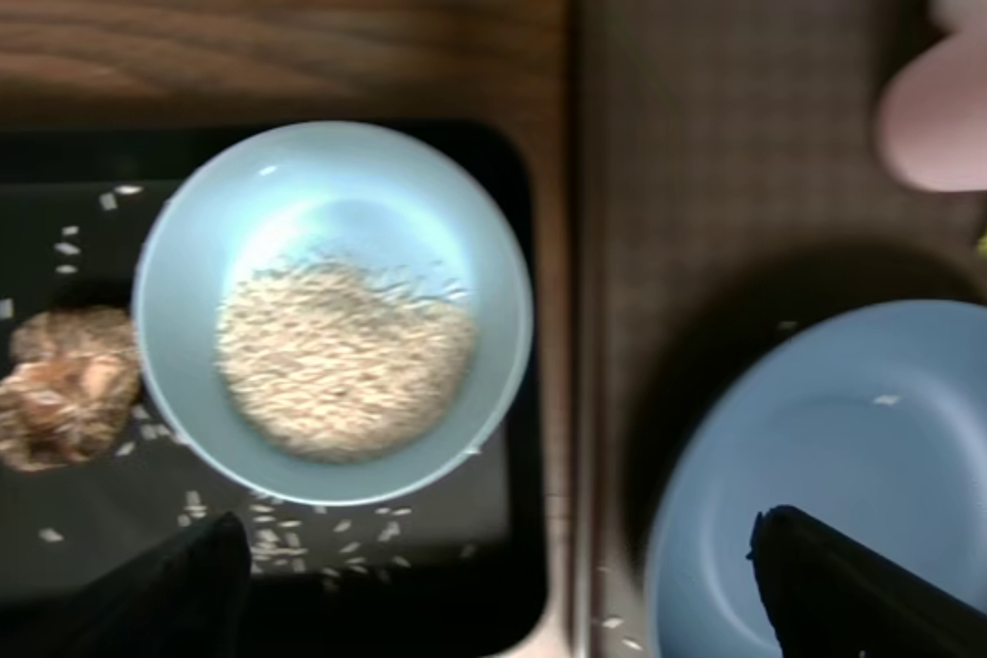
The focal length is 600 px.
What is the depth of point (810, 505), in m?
0.257
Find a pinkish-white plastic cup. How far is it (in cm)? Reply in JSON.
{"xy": [980, 127], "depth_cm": 20.1}
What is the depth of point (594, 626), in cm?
24.9
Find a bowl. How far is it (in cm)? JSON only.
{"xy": [326, 191], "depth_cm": 21.6}
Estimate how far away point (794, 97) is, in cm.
24.6
